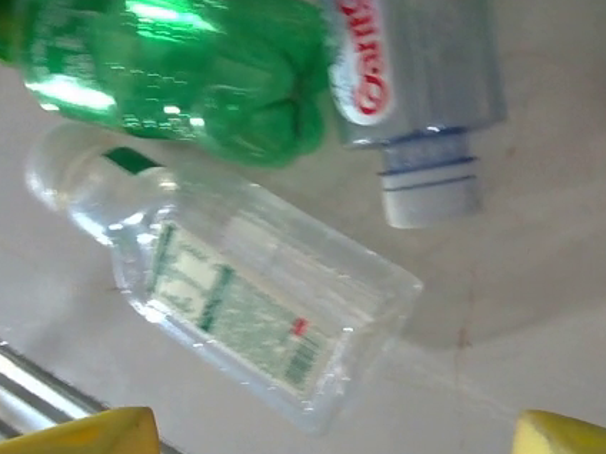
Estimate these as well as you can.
After releasing the white cap at [430, 182], which way in the camera image should the wrist move to get to the green label at [195, 284], left or right? Answer: Left.
From the camera's view, which side of the green label at [195, 284] faces away from the white cap at [430, 182], left or right, so a sideways reach there won't hit the white cap at [430, 182]? Answer: Left.
If the photo were rotated 360 degrees, which side would the green bottle at [147, 56] end up on, left or right? Answer: Left.
